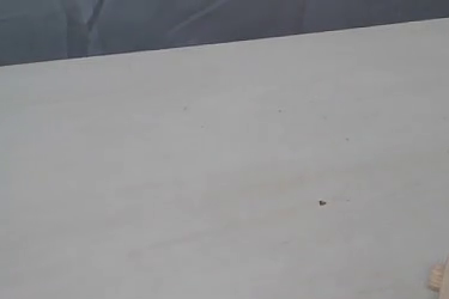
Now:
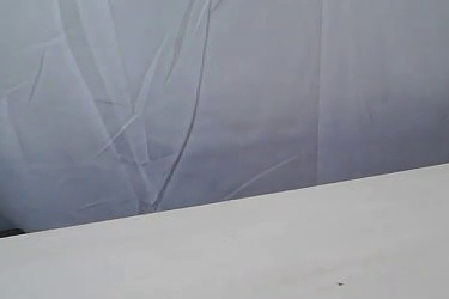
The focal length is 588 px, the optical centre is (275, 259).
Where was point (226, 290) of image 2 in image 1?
[175, 193]
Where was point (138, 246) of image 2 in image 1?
[60, 113]
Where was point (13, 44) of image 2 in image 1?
out of view
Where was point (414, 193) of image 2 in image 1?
[424, 54]
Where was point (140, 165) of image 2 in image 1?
out of view
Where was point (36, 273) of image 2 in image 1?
out of view
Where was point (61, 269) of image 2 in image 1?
out of view
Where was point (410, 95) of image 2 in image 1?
out of view
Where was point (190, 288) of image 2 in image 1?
[129, 188]
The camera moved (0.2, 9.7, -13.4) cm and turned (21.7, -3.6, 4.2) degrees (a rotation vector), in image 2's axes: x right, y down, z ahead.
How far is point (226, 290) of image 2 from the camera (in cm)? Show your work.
Same point in image 1: (175, 193)
Lens distortion: small
With the camera's turn undone = (175, 193) rotated by (-21.7, 3.6, -4.2) degrees = (214, 426)
Parallax in y = 426 - 290 = 136 px
Pixels from centre = 426 - 259 = 167 px
Depth = (focal length · move down - pixels from centre · move ahead) / parallax = (588 · 9.7 - 167 · (-13.4)) / 136 = (5703.6 - (-2237.8)) / 136 = 7941.4 / 136 = 58.4 cm
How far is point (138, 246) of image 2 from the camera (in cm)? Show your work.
Same point in image 1: (60, 113)
Lens distortion: small
With the camera's turn undone = (60, 113) rotated by (-21.7, 3.6, -4.2) degrees = (103, 354)
Parallax in y = 354 - 246 = 108 px
Pixels from centre = 354 - 259 = 95 px
Depth = (focal length · move down - pixels from centre · move ahead) / parallax = (588 · 9.7 - 95 · (-13.4)) / 108 = (5703.6 - (-1273)) / 108 = 6976.6 / 108 = 64.6 cm
